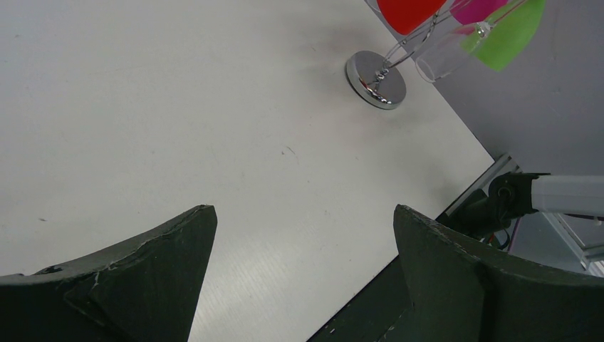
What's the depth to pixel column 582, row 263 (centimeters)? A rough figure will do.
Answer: 72 cm
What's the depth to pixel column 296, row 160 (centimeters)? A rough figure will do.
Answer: 50 cm
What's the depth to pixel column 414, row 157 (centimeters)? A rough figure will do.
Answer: 62 cm
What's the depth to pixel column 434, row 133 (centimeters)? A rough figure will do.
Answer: 69 cm
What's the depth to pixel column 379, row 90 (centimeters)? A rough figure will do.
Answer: 64 cm
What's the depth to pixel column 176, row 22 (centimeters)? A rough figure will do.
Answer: 52 cm
